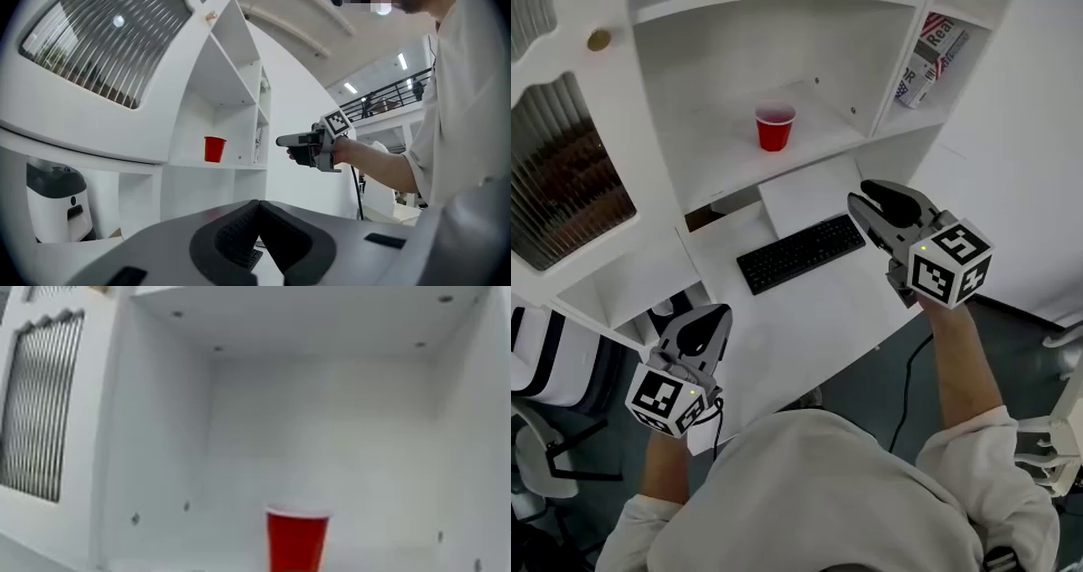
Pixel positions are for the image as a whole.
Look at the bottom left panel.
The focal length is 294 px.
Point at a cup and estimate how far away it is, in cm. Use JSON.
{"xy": [298, 545], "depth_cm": 26.6}
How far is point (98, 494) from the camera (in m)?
0.298
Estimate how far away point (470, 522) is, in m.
0.261
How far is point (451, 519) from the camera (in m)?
0.318
